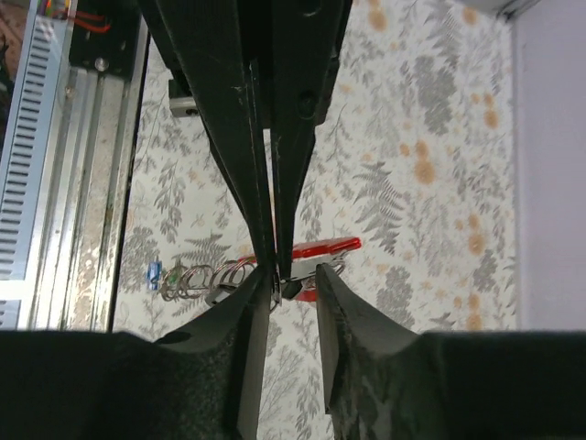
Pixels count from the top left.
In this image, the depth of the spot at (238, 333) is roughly 80 millimeters.
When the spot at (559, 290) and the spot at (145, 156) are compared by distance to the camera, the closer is the spot at (145, 156).
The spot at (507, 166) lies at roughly 722 millimeters from the camera.
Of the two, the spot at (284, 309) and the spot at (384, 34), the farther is the spot at (384, 34).
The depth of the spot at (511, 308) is 687 millimeters.
